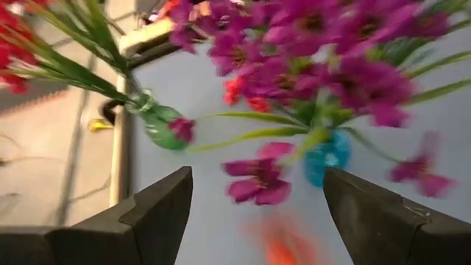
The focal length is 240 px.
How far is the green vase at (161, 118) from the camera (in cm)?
42.7
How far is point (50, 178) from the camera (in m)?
1.718
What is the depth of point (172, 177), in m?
0.093
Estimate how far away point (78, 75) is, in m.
0.300
